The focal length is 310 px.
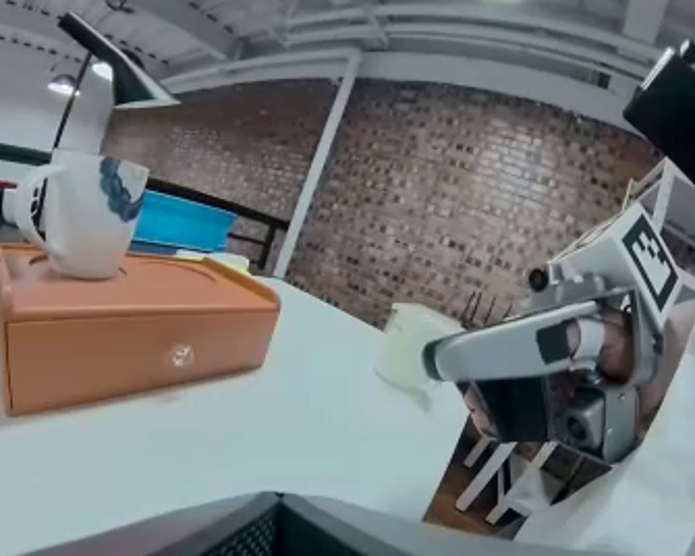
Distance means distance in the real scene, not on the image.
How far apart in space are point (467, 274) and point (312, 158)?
5.440ft

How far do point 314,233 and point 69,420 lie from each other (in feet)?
8.685

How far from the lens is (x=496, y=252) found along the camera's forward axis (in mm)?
2132

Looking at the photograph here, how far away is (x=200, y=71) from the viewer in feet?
11.694

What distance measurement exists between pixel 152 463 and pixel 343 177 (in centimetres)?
271.0

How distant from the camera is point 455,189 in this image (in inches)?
90.13

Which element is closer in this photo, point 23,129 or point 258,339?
point 258,339

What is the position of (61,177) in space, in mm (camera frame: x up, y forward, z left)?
(80, 160, 187)

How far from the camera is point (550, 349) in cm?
16.1

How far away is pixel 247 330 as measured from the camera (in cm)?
28.1

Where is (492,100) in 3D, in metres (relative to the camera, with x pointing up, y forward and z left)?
(1.309, 2.226, -1.086)

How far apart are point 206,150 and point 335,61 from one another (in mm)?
1778

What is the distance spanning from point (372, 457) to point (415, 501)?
0.170 ft

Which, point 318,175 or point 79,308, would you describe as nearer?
point 79,308

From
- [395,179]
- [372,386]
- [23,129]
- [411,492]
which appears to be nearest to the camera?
[411,492]

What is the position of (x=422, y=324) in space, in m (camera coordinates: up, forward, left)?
(-0.061, 0.430, -0.102)

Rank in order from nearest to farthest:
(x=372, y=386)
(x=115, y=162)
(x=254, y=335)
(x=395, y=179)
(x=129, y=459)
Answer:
(x=129, y=459) → (x=115, y=162) → (x=254, y=335) → (x=372, y=386) → (x=395, y=179)

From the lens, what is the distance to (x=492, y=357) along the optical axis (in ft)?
0.552

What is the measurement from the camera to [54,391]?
5.22 inches

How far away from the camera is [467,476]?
172.3 cm

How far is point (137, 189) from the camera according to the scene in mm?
208

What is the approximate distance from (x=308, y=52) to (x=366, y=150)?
4.102 ft

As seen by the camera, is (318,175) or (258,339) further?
(318,175)
